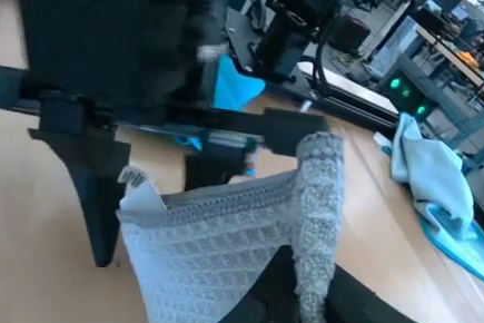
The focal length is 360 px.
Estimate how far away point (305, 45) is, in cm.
46.8
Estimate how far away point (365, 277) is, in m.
0.33
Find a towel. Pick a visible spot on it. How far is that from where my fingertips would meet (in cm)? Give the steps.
Where the fingertips would meet: at (299, 260), depth ≈ 10.9 cm
Towel: at (426, 165), depth ≈ 51.2 cm
Forward = object depth - fingertip depth = 51.2 - 10.9 = 40.3 cm
Right of the fingertips ≈ 22.0 cm
Down from the fingertips ≈ -6.6 cm
Distance = √(forward² + right² + down²) = √(40.3² + 22.0² + (-6.6)²) = 46.4 cm
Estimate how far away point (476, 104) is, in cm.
314.1
